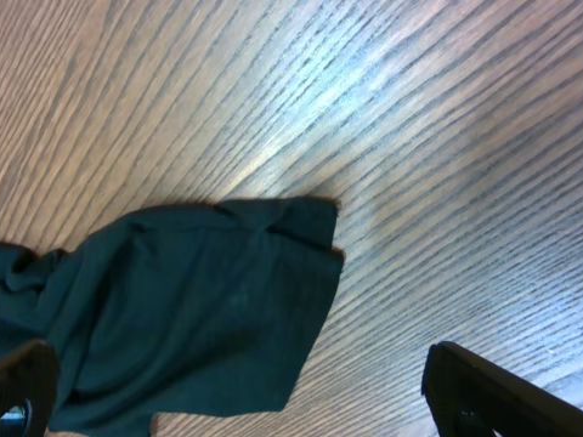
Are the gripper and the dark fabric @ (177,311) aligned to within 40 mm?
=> No
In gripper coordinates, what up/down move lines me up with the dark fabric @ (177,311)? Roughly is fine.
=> Move the gripper 8 cm down.
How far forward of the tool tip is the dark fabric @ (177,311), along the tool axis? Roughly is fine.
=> Estimated 12 cm.
